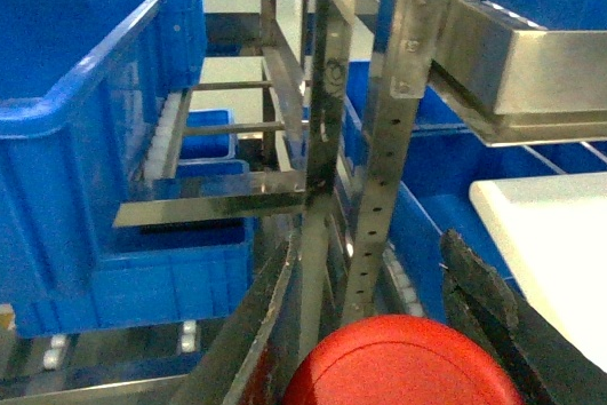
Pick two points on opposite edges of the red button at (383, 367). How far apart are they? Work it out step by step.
True size ~ 3.1 cm
Edges: (300, 367), (501, 367)
Size in pixels = 501 - 300 = 201 px
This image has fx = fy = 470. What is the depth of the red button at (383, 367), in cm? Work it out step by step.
Distance = focal length * true size / size in pixels = 470 * 3.1 / 201 = 7.2 cm
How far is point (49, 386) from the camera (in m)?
0.757
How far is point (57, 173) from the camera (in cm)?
33.4
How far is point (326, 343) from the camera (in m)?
0.073
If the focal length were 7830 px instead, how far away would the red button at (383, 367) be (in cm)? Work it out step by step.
Distance = focal length * true size / size in pixels = 7830 * 3.1 / 201 = 120.8 cm
